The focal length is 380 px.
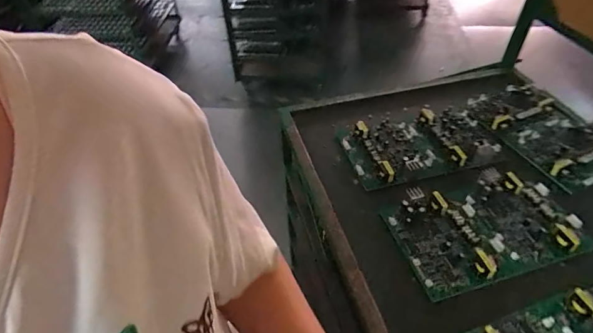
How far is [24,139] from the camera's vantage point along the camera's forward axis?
0.521ft

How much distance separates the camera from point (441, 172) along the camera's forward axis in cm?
63.1

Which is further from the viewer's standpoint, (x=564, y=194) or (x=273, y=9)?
(x=273, y=9)

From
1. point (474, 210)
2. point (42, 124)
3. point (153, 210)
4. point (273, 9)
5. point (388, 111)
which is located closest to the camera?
point (42, 124)

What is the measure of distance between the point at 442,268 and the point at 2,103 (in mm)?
493

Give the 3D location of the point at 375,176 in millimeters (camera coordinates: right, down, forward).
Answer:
(130, 17, 618)

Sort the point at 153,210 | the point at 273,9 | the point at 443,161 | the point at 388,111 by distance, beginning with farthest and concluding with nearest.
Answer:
the point at 273,9
the point at 388,111
the point at 443,161
the point at 153,210

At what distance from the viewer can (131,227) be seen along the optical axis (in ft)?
0.61

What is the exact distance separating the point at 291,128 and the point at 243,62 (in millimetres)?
1648

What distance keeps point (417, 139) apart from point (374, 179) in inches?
5.35

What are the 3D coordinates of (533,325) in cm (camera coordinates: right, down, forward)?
(28.1, 18.8, 44.3)

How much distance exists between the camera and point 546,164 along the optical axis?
63.8 cm

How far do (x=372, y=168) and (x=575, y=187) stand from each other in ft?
1.07

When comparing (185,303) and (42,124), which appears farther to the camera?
(185,303)

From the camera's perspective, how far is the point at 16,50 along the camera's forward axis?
16.5 centimetres

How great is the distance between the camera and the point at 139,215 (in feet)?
0.62

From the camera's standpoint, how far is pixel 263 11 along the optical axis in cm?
210.2

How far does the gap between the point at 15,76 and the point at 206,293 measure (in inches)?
5.65

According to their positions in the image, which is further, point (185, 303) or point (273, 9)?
point (273, 9)

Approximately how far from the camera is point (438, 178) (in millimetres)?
619

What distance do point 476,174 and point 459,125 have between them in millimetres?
141

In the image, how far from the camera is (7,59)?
0.533ft

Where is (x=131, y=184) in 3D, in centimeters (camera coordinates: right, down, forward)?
(-8.2, 0.9, 18.7)
